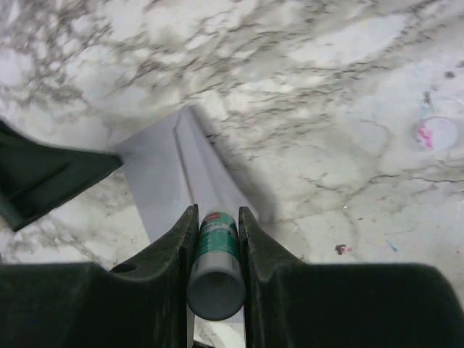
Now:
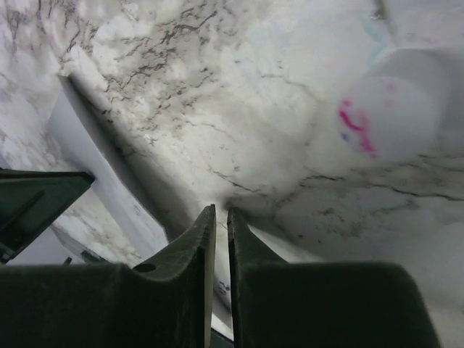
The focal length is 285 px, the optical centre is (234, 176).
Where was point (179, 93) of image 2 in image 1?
[296, 126]
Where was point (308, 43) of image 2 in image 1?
[391, 108]
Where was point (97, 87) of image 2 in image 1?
[214, 118]
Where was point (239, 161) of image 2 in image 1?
[328, 169]
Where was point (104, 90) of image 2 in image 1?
[222, 120]
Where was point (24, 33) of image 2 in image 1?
[153, 76]
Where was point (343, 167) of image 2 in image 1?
[398, 169]
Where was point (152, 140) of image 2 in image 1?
[253, 157]
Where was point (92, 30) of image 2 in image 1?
[237, 83]
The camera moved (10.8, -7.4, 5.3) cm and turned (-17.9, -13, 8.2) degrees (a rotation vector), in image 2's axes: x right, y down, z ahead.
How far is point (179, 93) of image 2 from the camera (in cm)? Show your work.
Match in image 1: (296, 126)
Lens distortion: small
With the camera's turn undone = (296, 126) rotated by (17.9, 13, -8.2) degrees = (365, 0)
Parallax in x = 365 − 179 = 186 px
Pixels from centre = 365 − 234 = 131 px
Depth = (focal length × move right − pixels from centre × move ahead) / parallax = (285 × 10.8 − 131 × 5.3) / 186 = (3078 − 694.3) / 186 = 2383.7 / 186 = 12.8 cm
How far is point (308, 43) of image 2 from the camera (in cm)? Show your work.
Match in image 1: (391, 108)
Lens distortion: small
With the camera's turn undone = (391, 108) rotated by (17.9, 13, -8.2) degrees = (505, -61)
Parallax in x = 505 − 308 = 197 px
Pixels from centre = 505 − 234 = 271 px
Depth = (focal length × move right − pixels from centre × move ahead) / parallax = (285 × 10.8 − 271 × 5.3) / 197 = (3078 − 1436.3) / 197 = 1641.7 / 197 = 8.3 cm
